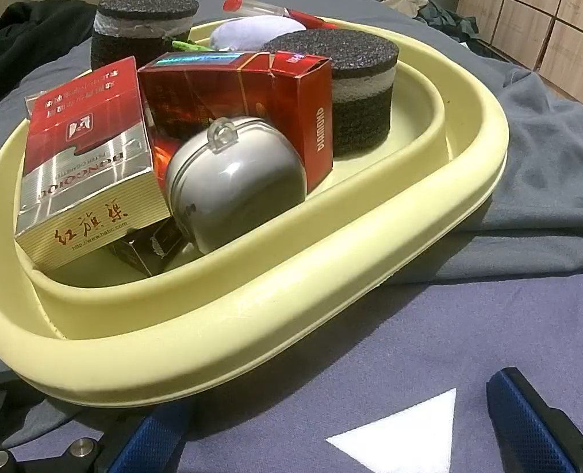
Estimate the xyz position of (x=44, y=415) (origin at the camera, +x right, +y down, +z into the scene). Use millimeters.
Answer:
(-103, 67, 104)

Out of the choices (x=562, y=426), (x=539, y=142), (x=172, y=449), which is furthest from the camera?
(x=539, y=142)

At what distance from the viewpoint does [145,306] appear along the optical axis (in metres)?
0.098

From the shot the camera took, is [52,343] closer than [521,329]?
Yes

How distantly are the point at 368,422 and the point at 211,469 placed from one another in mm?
57

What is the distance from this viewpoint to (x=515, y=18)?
137.2cm

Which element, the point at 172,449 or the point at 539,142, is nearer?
the point at 172,449

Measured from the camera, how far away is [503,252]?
14.6cm

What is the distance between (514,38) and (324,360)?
209.8 cm

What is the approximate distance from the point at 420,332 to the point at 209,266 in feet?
0.281

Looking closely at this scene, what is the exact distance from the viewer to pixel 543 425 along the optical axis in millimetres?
70

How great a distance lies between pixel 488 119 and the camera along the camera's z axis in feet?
0.476

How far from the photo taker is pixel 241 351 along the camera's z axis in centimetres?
8.3

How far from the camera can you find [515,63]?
1.498m

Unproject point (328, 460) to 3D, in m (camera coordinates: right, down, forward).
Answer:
(0.010, 0.074, 0.100)

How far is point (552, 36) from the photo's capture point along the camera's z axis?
121.7 cm

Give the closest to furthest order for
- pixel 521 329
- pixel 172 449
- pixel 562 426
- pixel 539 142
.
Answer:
1. pixel 562 426
2. pixel 172 449
3. pixel 521 329
4. pixel 539 142

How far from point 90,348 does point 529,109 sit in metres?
0.298

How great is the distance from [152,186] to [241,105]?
0.194ft

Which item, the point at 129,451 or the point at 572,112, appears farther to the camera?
the point at 572,112

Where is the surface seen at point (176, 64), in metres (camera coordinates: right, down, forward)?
(-0.057, -0.083, 0.151)

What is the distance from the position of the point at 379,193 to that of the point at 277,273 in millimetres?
58

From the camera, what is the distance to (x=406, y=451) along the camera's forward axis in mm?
100
